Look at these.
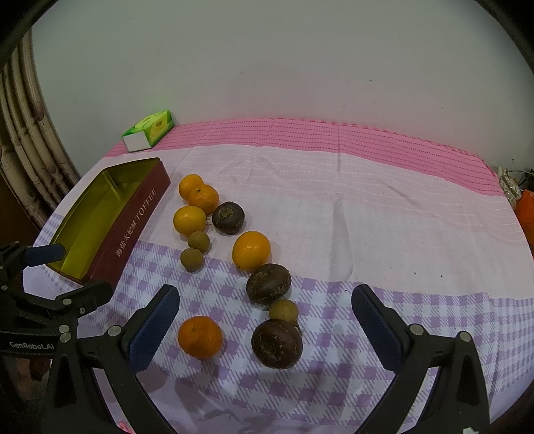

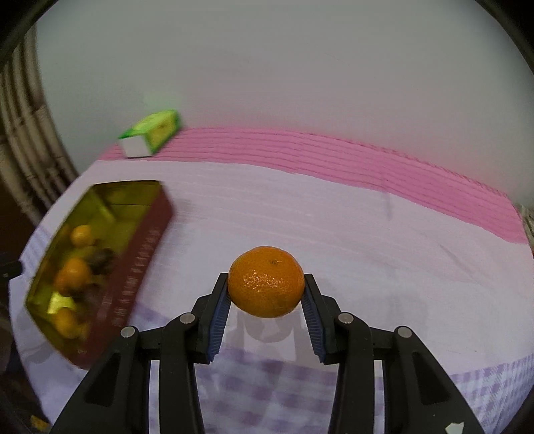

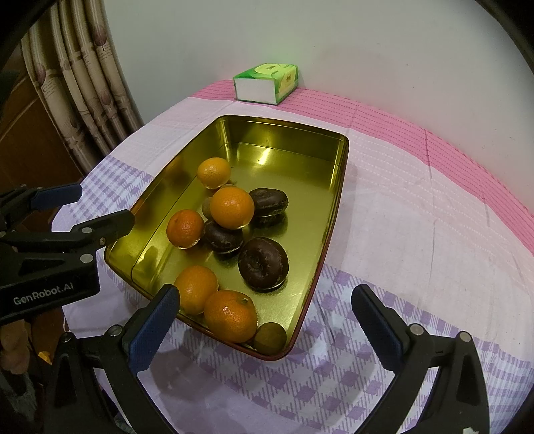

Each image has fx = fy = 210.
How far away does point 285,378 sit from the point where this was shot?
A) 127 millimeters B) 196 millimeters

A)

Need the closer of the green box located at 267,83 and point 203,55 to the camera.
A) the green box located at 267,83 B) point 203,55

A)

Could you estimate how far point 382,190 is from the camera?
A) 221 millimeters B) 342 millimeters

A)

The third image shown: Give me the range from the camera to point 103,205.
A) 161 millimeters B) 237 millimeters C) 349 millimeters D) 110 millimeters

B)

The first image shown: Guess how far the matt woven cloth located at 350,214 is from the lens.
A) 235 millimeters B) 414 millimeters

A)

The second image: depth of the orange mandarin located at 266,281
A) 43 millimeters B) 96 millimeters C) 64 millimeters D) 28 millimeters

B)

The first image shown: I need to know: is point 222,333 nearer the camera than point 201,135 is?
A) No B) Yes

B)

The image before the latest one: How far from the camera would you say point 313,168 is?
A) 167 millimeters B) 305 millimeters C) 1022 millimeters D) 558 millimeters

B)

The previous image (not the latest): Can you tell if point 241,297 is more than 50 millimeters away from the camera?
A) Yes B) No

A)

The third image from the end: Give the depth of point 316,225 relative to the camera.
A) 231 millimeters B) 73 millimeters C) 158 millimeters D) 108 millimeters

A)

